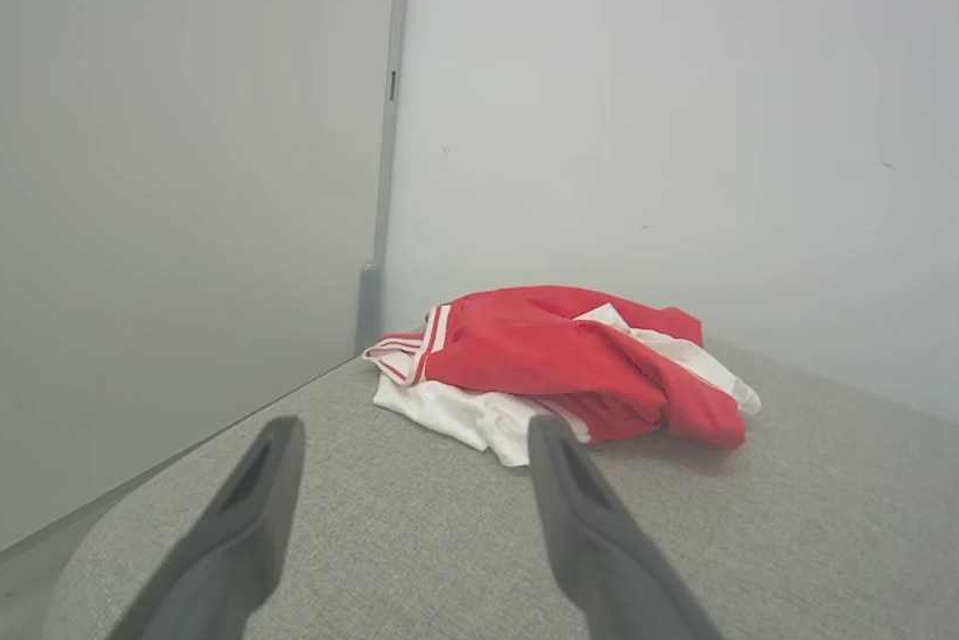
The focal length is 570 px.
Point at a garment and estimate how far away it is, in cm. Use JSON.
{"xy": [524, 351], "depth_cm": 31.7}
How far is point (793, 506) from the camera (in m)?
0.30
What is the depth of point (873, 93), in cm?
51.5
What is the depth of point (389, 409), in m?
0.37
